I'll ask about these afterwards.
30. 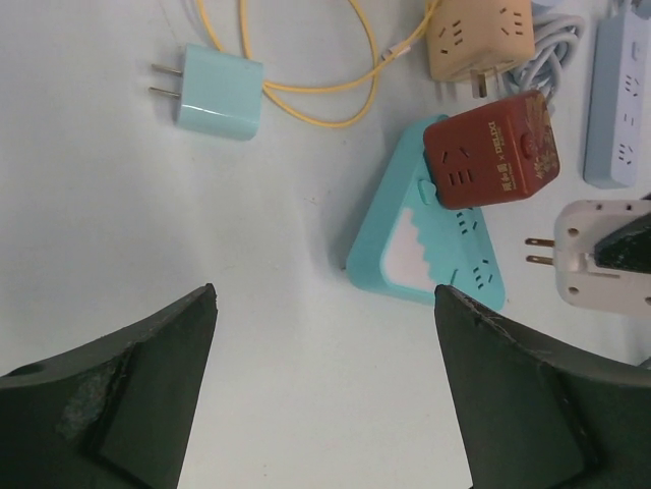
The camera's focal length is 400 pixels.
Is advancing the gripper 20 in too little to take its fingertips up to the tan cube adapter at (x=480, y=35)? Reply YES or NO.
NO

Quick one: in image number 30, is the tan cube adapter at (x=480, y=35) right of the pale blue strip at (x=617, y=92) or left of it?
left

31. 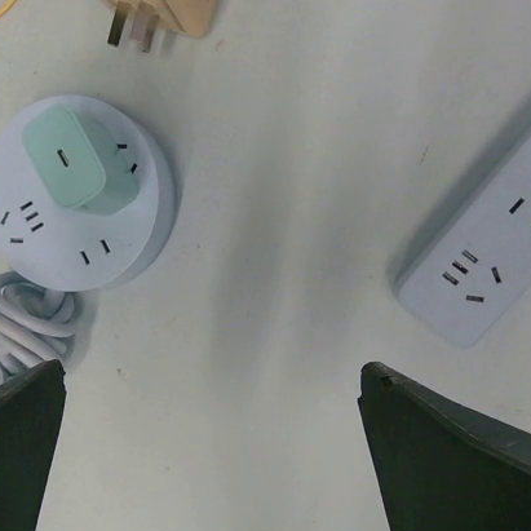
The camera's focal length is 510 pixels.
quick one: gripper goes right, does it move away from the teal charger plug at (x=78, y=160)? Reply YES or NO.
YES

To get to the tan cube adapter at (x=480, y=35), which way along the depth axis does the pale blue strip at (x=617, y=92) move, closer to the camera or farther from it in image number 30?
closer

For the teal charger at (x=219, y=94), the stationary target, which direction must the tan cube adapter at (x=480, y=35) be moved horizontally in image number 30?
left

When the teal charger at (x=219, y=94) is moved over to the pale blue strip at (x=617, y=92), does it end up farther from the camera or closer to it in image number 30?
farther

